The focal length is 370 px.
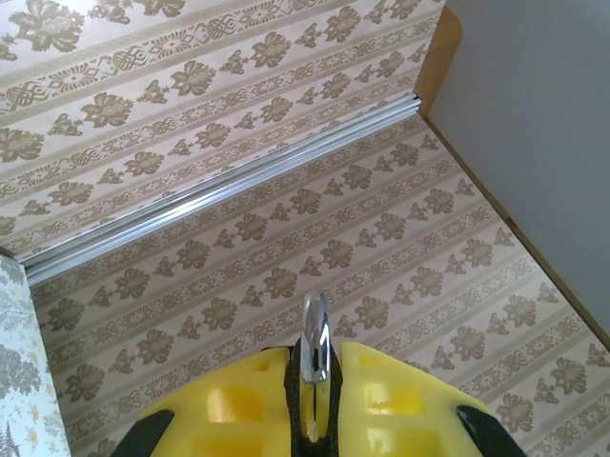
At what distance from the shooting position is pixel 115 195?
71.5 cm

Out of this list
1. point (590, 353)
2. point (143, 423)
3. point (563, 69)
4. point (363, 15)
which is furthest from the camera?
point (563, 69)

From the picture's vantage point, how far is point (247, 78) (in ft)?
2.070

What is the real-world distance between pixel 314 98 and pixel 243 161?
0.206 meters

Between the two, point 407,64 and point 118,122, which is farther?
point 407,64

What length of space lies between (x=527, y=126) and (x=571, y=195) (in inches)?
16.62

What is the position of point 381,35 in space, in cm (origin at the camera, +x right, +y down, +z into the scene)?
(14.0, -36.8, 70.2)

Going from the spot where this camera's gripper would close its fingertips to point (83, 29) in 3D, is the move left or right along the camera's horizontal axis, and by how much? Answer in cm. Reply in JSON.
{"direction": "left", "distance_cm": 27.4}

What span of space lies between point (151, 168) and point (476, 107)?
2080 mm

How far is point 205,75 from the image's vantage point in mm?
586

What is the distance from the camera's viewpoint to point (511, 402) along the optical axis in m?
0.685

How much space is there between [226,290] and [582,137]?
180.8cm

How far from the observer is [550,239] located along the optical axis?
2136mm

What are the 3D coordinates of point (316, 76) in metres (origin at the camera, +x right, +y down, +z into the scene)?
(0.017, -0.293, 0.712)

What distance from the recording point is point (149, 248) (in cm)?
78.8

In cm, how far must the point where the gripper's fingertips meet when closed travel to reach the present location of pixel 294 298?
66.8

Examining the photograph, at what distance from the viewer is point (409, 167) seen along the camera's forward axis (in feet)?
2.886

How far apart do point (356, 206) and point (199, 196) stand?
348 mm

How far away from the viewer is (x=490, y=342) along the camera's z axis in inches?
28.62

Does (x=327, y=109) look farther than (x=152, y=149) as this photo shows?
Yes

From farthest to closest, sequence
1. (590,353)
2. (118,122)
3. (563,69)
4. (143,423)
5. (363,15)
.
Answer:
(563,69) → (590,353) → (363,15) → (118,122) → (143,423)

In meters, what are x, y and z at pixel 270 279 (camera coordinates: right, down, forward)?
(-0.078, 0.104, 0.767)

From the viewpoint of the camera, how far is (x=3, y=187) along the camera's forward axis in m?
0.573

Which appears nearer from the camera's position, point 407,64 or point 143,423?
point 143,423

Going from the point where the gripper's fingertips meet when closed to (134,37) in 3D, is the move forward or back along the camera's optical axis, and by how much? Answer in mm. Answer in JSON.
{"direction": "forward", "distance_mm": 388}

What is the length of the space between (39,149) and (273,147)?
1.432 feet

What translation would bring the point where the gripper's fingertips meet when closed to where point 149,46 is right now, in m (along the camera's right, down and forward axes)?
(-0.218, -0.284, 0.407)
